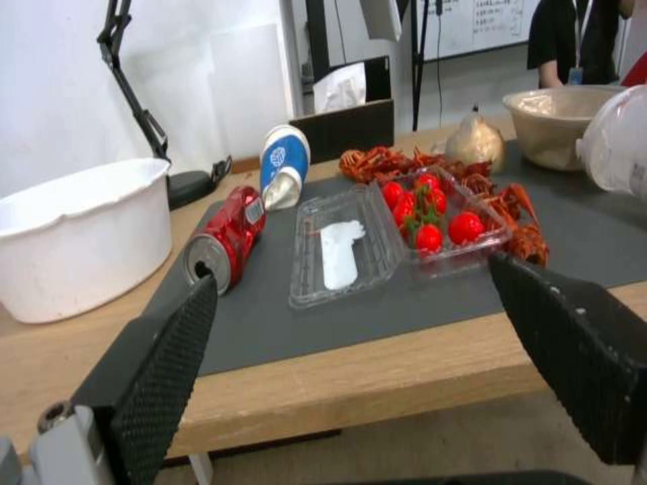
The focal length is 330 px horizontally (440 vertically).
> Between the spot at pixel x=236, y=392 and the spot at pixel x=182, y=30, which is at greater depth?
the spot at pixel x=182, y=30
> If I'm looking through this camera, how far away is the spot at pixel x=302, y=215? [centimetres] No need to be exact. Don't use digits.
forty-five centimetres
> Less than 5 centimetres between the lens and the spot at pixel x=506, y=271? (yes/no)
no
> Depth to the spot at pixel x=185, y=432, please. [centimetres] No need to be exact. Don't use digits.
twenty-three centimetres
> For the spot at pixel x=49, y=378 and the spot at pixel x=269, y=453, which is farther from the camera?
the spot at pixel x=269, y=453
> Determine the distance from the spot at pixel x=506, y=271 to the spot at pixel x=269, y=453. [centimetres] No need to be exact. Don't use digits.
one hundred eighteen centimetres
